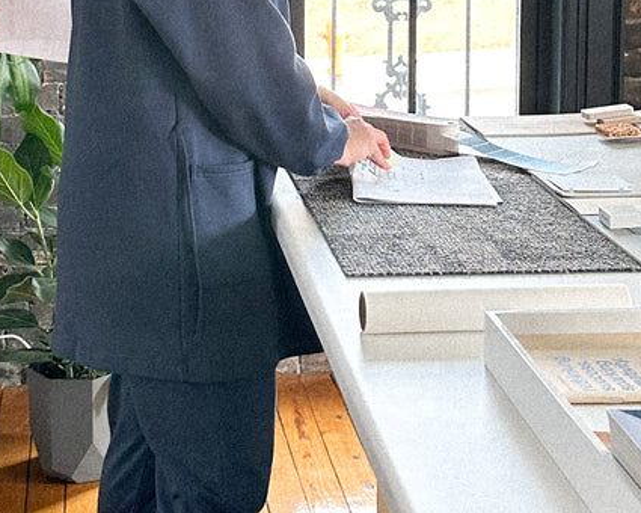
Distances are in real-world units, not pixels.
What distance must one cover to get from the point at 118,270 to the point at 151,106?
0.22m

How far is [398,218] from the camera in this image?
2117 millimetres

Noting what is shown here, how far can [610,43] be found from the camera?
4.36 metres

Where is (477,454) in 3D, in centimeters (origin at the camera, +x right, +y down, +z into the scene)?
(13, 17, 132)

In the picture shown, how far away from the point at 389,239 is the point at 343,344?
0.41 metres

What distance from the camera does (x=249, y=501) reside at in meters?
2.09

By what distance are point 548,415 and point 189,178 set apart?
30.6 inches

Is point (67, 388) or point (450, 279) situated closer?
point (450, 279)

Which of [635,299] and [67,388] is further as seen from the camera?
[67,388]

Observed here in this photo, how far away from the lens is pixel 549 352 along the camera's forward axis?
1538 millimetres

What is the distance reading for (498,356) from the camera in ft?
4.94

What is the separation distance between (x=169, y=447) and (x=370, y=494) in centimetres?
158

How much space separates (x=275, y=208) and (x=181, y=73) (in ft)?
0.86

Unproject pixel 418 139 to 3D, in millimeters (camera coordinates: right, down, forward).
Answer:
(159, -190, 2573)

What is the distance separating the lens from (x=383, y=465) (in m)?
1.32

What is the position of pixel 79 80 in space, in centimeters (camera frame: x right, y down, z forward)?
(-31, -23, 203)

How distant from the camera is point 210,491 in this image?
2052 millimetres

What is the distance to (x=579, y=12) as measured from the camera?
434 cm

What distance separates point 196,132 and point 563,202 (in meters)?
0.57

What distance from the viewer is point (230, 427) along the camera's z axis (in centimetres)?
205
